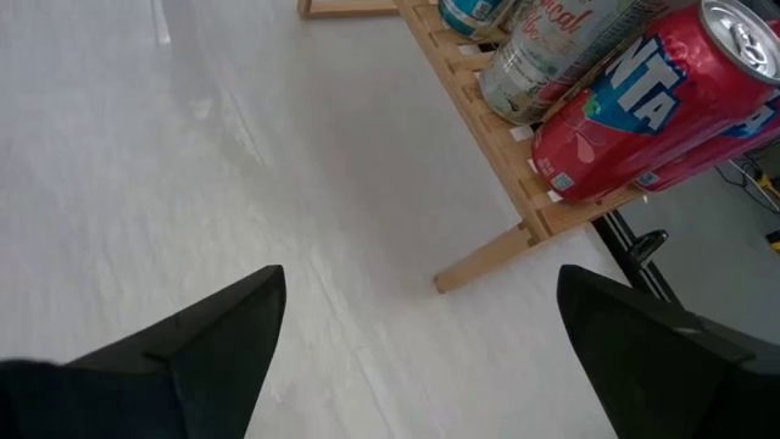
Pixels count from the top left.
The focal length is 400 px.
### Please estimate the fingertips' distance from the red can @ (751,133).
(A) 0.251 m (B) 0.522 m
A

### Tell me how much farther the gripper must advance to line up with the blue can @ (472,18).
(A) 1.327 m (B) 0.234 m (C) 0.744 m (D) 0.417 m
B

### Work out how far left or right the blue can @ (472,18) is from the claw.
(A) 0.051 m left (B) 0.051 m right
B

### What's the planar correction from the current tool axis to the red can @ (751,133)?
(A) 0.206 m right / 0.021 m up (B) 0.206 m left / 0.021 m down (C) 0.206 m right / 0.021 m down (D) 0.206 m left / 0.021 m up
A

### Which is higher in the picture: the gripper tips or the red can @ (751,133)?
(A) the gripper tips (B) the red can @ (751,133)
B

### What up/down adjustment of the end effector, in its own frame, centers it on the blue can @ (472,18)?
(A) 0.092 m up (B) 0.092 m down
A

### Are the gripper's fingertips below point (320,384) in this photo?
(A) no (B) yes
A

